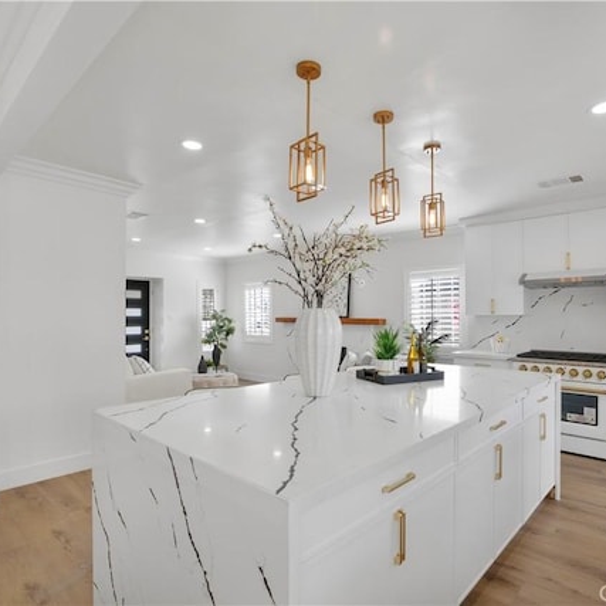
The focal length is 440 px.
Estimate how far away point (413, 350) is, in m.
2.686
